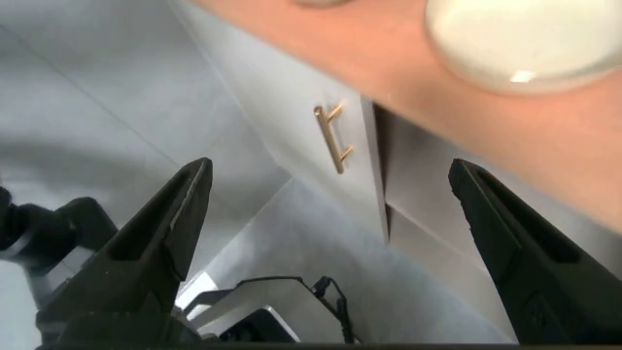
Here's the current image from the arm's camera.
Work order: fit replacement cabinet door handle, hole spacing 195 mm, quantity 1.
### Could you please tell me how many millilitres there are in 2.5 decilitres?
250 millilitres

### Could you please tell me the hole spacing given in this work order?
195 mm

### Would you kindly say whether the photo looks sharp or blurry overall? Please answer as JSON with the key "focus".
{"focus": "blurry"}

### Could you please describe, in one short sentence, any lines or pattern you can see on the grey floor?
The grey floor has thin, straight lines running across it, like the seams between large tiles.

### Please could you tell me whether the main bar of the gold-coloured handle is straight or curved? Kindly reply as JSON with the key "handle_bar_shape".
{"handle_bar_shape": "straight"}

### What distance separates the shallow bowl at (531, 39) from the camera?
approx. 22.7 centimetres

